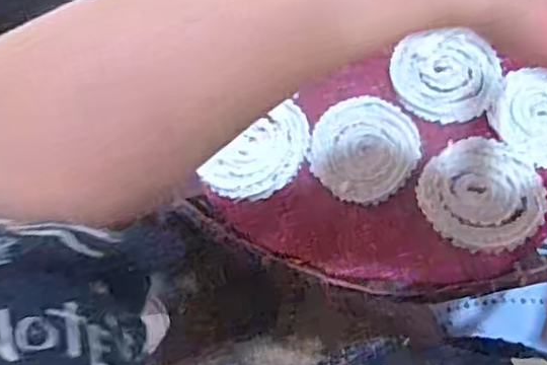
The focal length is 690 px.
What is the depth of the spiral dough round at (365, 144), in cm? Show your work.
Endpoints: (309, 151), (421, 151)
True size ~ 8.2 cm
Size in pixels = 421 - 309 = 112 px
Distance from the camera = focal length * true size / size in pixels = 690 * 8.2 / 112 = 50.5 cm
